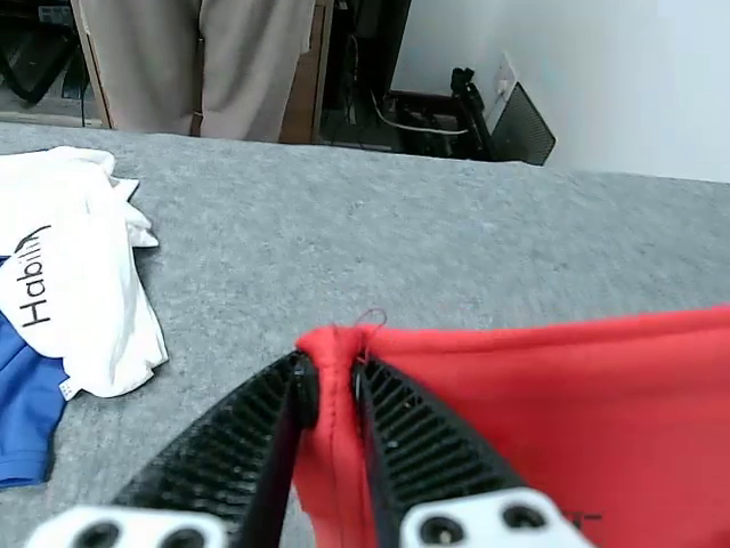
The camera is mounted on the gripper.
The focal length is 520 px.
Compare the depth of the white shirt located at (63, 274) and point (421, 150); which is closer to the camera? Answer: Between the white shirt located at (63, 274) and point (421, 150), the lens is nearest to the white shirt located at (63, 274).
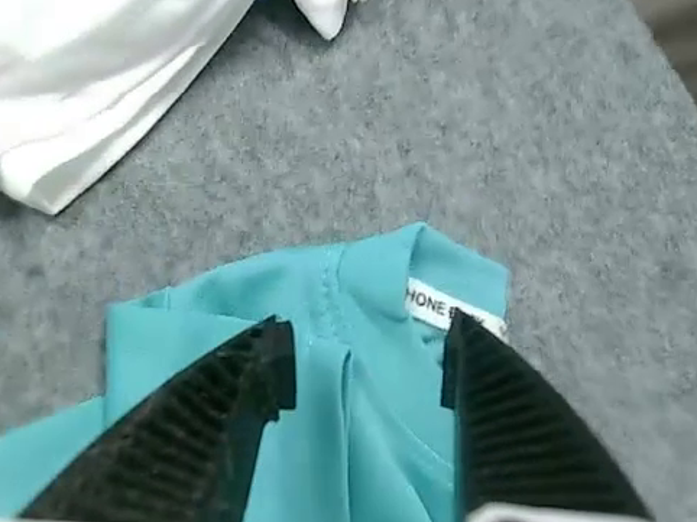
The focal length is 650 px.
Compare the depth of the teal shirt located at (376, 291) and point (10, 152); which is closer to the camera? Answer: Between the teal shirt located at (376, 291) and point (10, 152), the lens is nearest to point (10, 152).
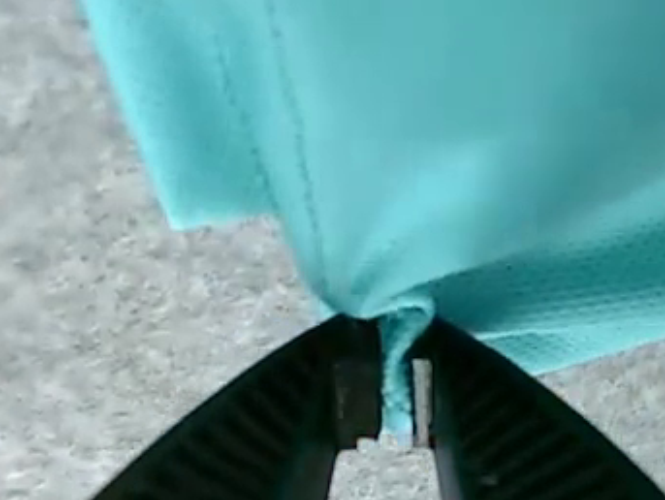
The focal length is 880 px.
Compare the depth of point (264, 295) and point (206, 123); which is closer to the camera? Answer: Between point (264, 295) and point (206, 123), the lens is nearest to point (206, 123).
